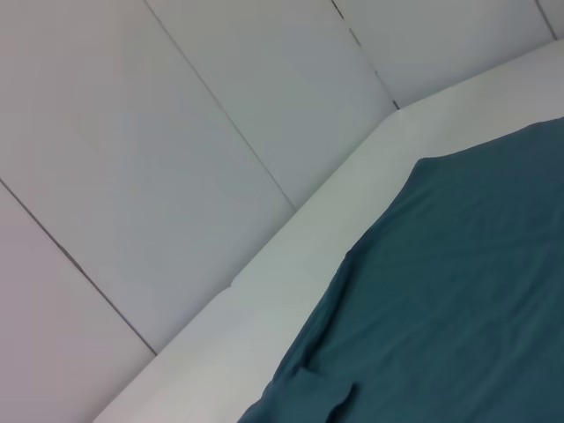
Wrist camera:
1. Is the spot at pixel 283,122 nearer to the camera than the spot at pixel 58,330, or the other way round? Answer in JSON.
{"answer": "spot at pixel 58,330"}
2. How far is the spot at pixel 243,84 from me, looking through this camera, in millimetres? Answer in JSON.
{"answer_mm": 1032}
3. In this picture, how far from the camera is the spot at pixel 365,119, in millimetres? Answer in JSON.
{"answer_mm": 1198}
